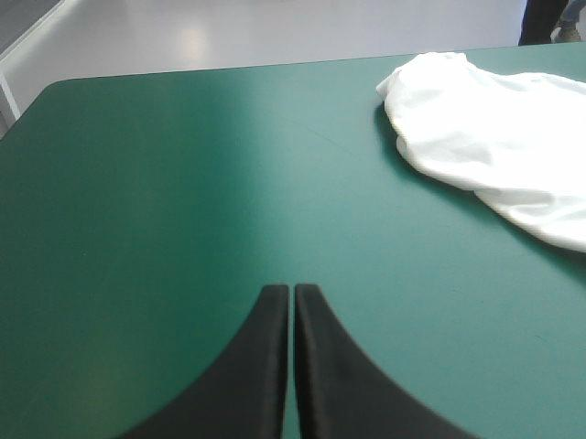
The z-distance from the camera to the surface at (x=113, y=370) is 12 in.
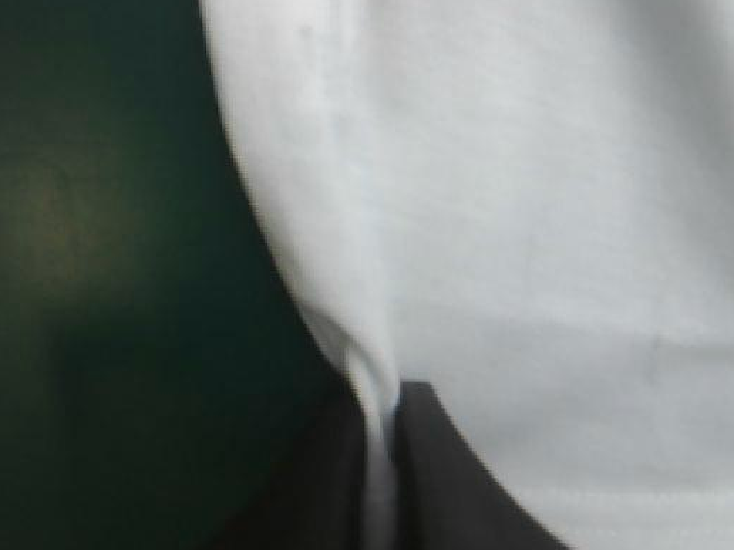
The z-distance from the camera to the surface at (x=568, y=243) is 4 in.
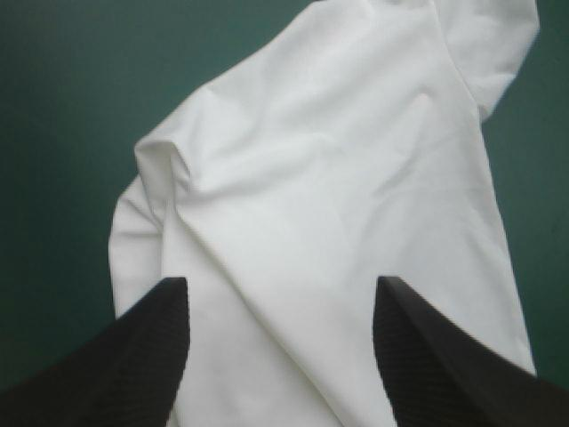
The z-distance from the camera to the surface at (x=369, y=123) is 15 in.
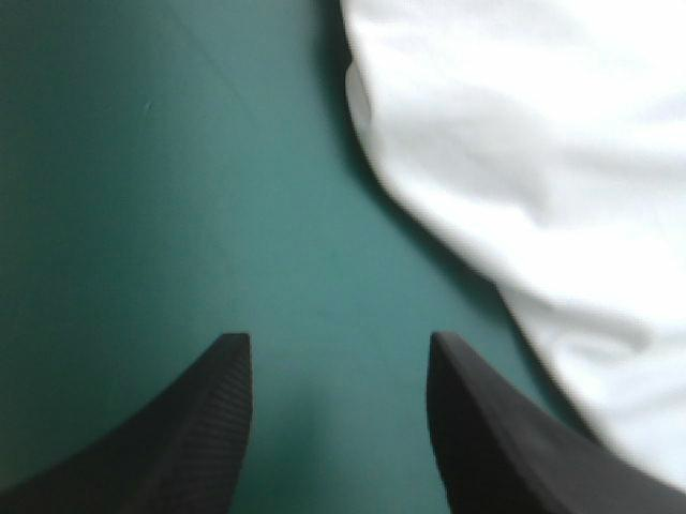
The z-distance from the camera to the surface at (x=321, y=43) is 10 in.
